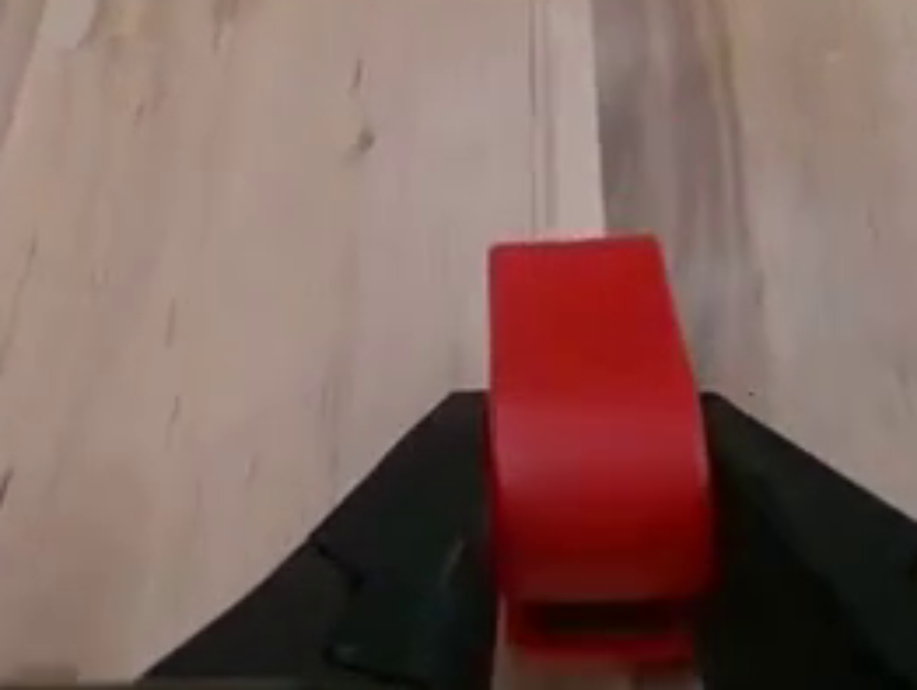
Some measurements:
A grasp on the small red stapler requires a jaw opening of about 17 mm.
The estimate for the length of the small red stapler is 38 mm.
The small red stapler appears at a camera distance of 89 mm.
